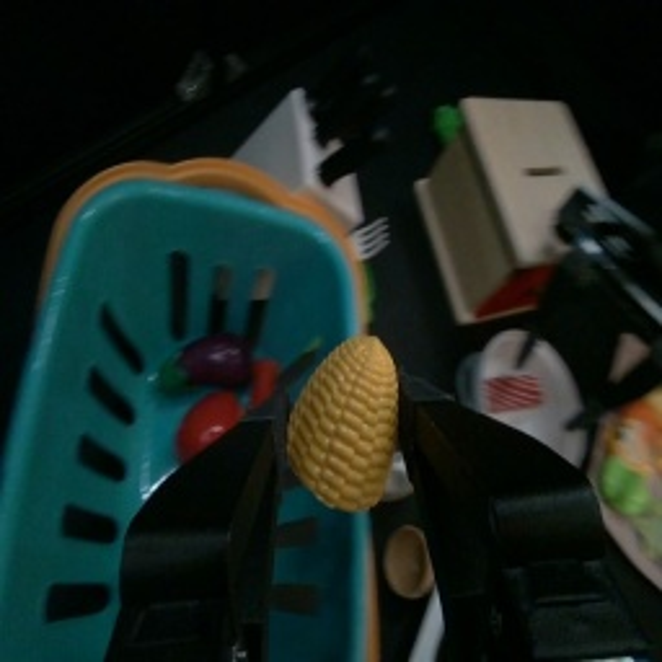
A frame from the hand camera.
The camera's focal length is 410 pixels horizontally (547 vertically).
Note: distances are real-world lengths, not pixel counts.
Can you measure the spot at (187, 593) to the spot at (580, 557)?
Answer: ~7.0 centimeters
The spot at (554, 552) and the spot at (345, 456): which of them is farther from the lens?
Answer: the spot at (345, 456)
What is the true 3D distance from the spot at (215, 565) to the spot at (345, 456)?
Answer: ~5.6 centimeters
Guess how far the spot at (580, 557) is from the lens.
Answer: ~7.2 centimeters
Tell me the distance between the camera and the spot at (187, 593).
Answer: ~6.9 centimeters
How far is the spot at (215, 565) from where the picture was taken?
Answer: ~6.9 centimeters
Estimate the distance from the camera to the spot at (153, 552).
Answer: ~7.0 centimeters
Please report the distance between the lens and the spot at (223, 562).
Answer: ~6.9 centimeters
